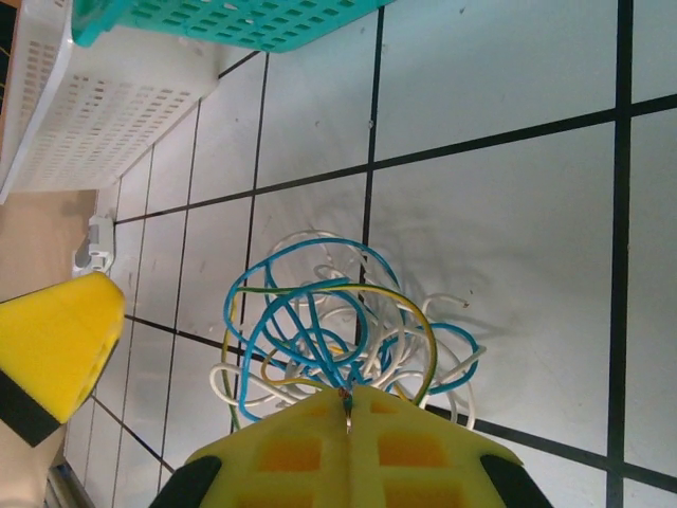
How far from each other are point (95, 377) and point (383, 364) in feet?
0.398

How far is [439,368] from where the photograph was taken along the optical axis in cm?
15.5

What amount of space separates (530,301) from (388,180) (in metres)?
0.080

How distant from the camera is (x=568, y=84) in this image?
13.3 cm

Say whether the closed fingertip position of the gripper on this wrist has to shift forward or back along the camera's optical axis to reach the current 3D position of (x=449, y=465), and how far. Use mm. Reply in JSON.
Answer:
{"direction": "back", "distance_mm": 31}

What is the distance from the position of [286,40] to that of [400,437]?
0.220 m

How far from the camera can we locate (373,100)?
0.196m

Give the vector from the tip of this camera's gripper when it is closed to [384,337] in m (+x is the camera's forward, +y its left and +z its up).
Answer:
(0.064, -0.015, 0.005)

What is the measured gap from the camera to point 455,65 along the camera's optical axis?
6.49 inches

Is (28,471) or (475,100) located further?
(28,471)

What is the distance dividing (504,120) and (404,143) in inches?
1.74

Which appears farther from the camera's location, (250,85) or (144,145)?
(144,145)

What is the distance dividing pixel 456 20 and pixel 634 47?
0.069 metres

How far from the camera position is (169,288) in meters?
0.347

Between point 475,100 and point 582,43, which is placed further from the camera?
point 475,100

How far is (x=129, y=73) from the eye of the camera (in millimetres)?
270

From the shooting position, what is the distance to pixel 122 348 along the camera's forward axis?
1.378 feet

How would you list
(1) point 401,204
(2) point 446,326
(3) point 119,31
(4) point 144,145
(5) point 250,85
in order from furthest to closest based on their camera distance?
(4) point 144,145, (5) point 250,85, (3) point 119,31, (1) point 401,204, (2) point 446,326

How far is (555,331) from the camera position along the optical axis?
0.127m

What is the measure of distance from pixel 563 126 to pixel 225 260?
215 millimetres

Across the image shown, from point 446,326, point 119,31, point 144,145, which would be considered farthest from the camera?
point 144,145

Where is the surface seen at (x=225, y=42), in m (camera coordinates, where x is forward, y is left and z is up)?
(0.225, 0.061, 0.117)

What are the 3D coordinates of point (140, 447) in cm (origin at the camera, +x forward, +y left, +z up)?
(35.7, 17.1, -16.3)

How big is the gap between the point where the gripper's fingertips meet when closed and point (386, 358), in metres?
0.072

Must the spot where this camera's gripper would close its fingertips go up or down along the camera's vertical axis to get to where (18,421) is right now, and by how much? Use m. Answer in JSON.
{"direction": "down", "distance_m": 0.031}

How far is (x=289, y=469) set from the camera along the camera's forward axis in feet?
0.235

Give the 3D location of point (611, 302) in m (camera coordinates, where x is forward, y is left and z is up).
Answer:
(0.117, -0.078, -0.012)
